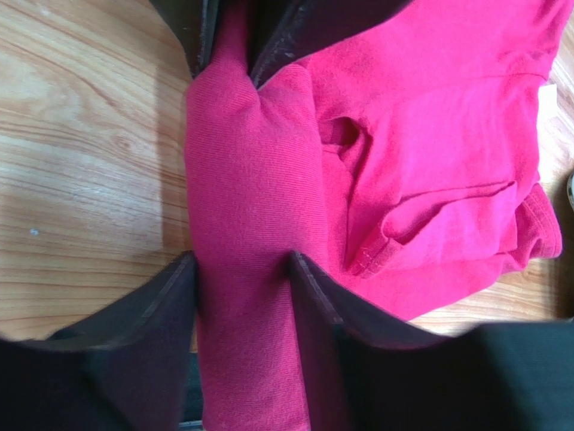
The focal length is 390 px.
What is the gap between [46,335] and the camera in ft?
0.389

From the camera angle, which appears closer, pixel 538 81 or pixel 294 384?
pixel 294 384

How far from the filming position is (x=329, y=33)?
98 millimetres

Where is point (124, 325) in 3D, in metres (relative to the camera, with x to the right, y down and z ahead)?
(-0.033, 0.022, 0.075)

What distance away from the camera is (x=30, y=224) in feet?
0.372

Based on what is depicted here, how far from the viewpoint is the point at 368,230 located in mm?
203

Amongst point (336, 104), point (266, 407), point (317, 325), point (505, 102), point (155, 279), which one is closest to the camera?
point (317, 325)

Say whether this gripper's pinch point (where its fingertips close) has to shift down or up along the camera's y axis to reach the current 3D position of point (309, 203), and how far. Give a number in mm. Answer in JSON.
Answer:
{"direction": "up", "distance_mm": 21}

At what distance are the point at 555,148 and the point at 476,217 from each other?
0.210 metres

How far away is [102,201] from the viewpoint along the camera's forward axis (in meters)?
0.128

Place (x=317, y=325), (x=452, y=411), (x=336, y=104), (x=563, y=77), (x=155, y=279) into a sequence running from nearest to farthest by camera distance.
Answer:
(x=452, y=411), (x=317, y=325), (x=155, y=279), (x=336, y=104), (x=563, y=77)

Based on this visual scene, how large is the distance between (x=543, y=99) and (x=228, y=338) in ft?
1.265

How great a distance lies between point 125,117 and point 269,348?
0.313 ft

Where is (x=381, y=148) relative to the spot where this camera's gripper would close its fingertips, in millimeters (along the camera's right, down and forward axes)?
(65, -51, 55)

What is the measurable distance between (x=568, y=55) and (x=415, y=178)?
30.6cm

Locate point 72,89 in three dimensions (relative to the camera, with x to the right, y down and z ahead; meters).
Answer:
(-0.071, -0.042, 0.119)

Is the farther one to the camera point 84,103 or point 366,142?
point 366,142

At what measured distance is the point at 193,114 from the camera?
0.126 m

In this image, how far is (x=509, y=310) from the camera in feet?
1.184

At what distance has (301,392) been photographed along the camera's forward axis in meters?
0.139

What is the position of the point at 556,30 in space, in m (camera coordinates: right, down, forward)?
(0.205, -0.142, 0.317)

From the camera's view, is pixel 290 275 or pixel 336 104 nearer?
pixel 290 275

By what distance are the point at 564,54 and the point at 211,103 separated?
1.401ft

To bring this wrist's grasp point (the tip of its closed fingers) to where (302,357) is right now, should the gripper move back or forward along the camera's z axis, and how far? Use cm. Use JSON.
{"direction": "back", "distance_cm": 3.9}

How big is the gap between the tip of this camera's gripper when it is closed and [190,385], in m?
0.058

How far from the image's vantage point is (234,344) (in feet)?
0.422
